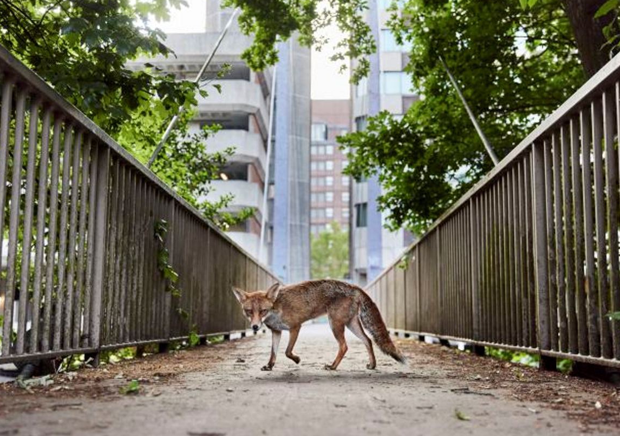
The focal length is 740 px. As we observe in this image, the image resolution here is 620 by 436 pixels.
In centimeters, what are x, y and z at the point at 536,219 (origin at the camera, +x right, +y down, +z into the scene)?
(188, 1, 618)

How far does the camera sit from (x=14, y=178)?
448 centimetres

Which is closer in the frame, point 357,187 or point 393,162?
point 393,162

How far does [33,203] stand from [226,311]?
30.5 ft

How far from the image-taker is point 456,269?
10.1m

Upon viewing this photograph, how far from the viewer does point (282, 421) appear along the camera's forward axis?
318cm

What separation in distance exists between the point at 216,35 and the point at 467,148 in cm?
3203

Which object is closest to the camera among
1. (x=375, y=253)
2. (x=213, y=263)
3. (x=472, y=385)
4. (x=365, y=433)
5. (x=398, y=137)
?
(x=365, y=433)

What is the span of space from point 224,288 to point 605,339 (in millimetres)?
9490

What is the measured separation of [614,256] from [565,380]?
1245mm

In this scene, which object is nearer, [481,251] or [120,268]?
[120,268]

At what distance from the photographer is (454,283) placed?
402 inches

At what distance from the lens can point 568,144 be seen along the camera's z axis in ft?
18.2

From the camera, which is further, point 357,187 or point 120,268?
point 357,187

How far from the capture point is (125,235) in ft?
22.6

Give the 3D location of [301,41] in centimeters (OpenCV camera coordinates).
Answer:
(-18, -375, 1578)

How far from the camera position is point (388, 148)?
15.3 meters

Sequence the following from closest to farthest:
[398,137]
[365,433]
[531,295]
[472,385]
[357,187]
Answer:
[365,433] < [472,385] < [531,295] < [398,137] < [357,187]

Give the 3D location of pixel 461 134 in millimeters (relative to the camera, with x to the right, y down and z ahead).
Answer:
(2946, -1626, 14449)

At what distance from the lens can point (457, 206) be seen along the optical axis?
9811 mm

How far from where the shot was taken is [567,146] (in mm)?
5547

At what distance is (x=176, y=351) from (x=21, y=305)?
4.74 metres

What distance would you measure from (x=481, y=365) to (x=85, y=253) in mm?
3821
